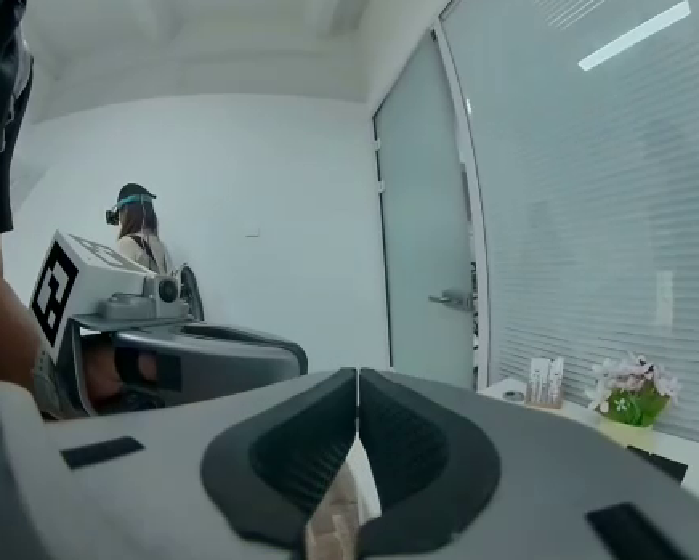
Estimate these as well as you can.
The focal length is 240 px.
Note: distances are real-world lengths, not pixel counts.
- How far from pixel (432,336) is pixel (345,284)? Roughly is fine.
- roughly 0.7 metres
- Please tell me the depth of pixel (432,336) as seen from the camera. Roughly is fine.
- roughly 1.2 metres
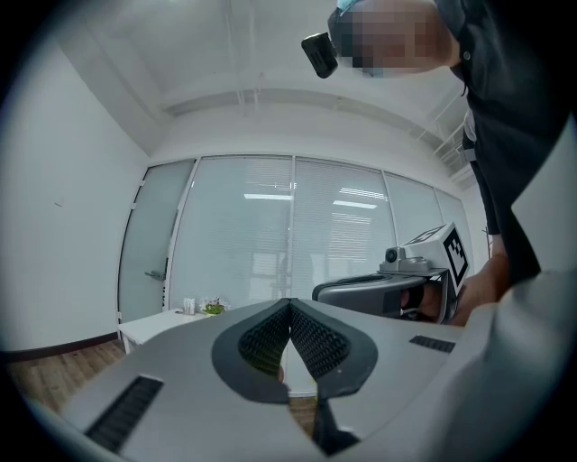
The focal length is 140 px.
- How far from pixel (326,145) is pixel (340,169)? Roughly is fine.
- roughly 0.4 metres
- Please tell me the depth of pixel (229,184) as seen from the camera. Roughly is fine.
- roughly 1.3 metres
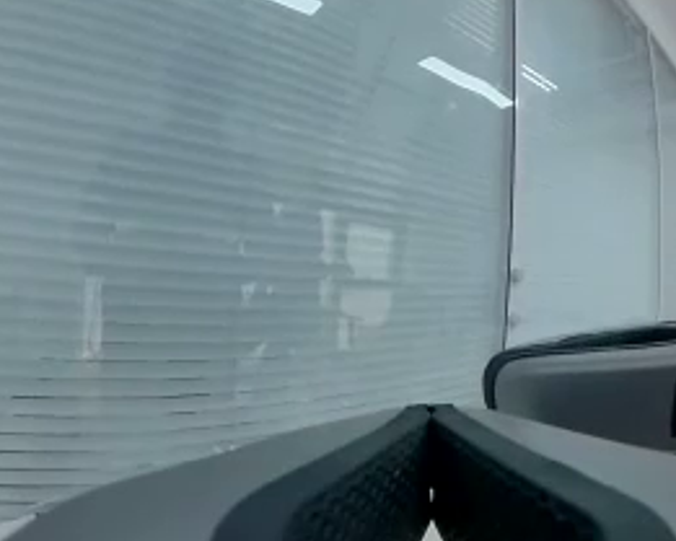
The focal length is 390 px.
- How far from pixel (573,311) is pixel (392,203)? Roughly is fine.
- roughly 0.6 metres
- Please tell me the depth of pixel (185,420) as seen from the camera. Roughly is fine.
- roughly 0.5 metres
